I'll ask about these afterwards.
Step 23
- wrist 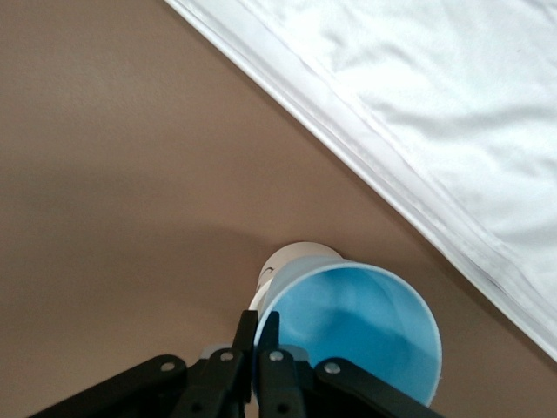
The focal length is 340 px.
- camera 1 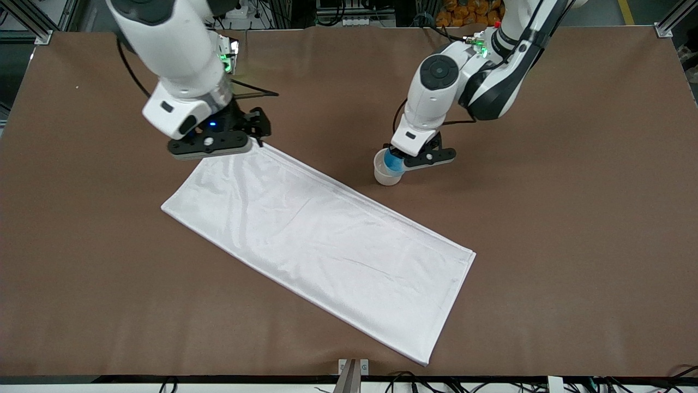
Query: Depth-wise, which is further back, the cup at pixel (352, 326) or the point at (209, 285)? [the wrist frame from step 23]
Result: point at (209, 285)
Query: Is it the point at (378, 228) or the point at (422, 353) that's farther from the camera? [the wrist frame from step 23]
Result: point at (378, 228)
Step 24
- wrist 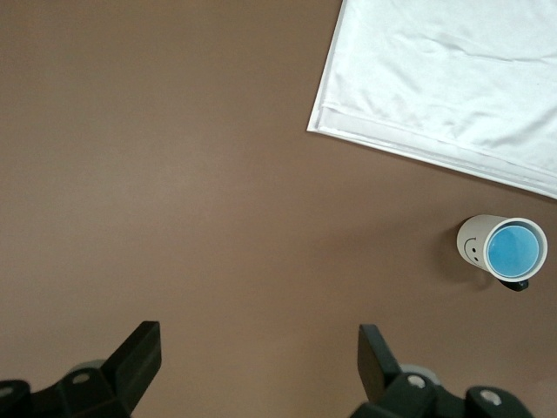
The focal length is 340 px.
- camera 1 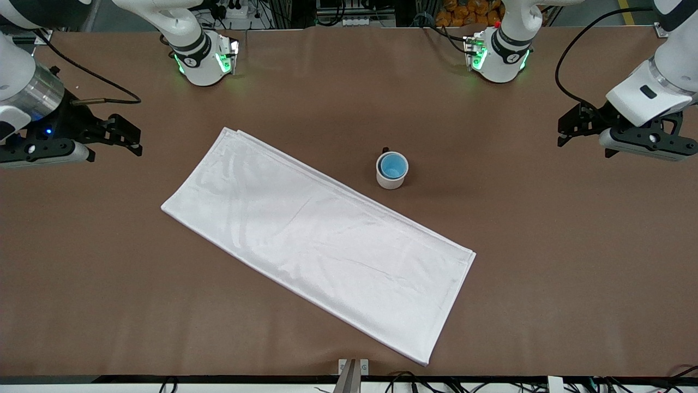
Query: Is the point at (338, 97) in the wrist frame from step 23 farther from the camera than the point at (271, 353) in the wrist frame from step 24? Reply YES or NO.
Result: NO.
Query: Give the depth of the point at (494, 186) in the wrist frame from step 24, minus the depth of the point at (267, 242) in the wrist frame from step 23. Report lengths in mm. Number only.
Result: 255
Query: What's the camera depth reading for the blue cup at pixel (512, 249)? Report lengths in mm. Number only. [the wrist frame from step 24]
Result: 514
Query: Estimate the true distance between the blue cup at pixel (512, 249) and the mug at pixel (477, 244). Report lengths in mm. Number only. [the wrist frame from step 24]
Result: 57
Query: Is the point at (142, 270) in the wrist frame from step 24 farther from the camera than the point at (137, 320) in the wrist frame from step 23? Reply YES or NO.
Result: YES.
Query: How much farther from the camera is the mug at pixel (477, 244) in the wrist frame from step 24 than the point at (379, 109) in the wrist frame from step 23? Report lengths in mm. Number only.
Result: 221
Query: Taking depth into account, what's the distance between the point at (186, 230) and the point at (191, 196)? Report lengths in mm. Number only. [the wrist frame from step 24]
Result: 58
